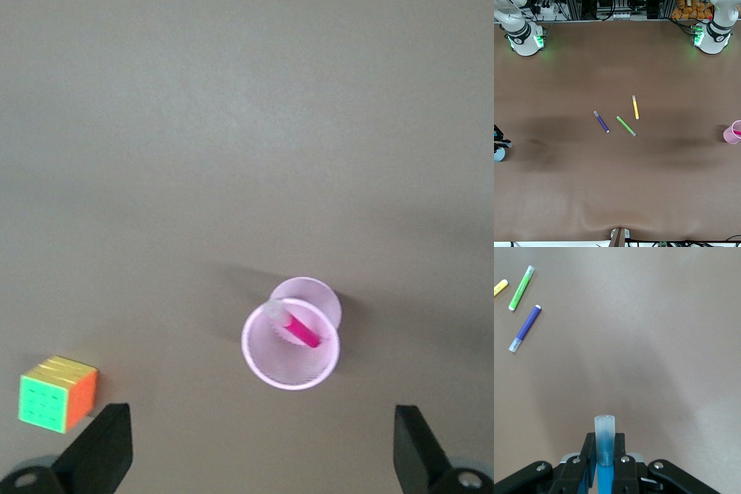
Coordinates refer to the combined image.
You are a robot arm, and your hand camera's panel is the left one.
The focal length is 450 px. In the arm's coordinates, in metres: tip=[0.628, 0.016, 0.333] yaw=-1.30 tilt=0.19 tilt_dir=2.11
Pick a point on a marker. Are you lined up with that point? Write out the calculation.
Marker: at (303, 330)
Where the gripper would land: (335, 278)
Offset right in the picture ~ -0.031 m
Offset up in the picture ~ -0.047 m
Picture right, in the arm's axes = (cos(yaw), sin(yaw)) = (cos(-1.30), sin(-1.30)) = (0.267, -0.964)
Picture up, in the arm's axes = (-sin(yaw), cos(yaw)) = (0.964, 0.267)
Move = offset right * picture right + offset up * picture up = -0.031 * (0.267, -0.964) + (-0.047) * (0.964, 0.267) = (-0.054, 0.017) m
New position = tip + move = (0.628, 0.016) + (-0.054, 0.017) = (0.574, 0.033) m
Distance to move = sqrt((-0.054)**2 + 0.017**2) = 0.057 m
Lined up (within 0.02 m)? 0.057 >= 0.02, so no
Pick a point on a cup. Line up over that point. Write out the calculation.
Cup: at (289, 350)
Where the gripper would land: (335, 278)
Offset right in the picture ~ -0.050 m
Offset up in the picture ~ -0.079 m
Picture right, in the arm's axes = (cos(yaw), sin(yaw)) = (cos(-1.30), sin(-1.30)) = (0.267, -0.964)
Picture up, in the arm's axes = (-sin(yaw), cos(yaw)) = (0.964, 0.267)
Move = offset right * picture right + offset up * picture up = -0.050 * (0.267, -0.964) + (-0.079) * (0.964, 0.267) = (-0.090, 0.027) m
New position = tip + move = (0.628, 0.016) + (-0.090, 0.027) = (0.538, 0.043) m
Distance to move = sqrt((-0.090)**2 + 0.027**2) = 0.094 m
Already lined up (within 0.02 m)? 0.094 >= 0.02, so no
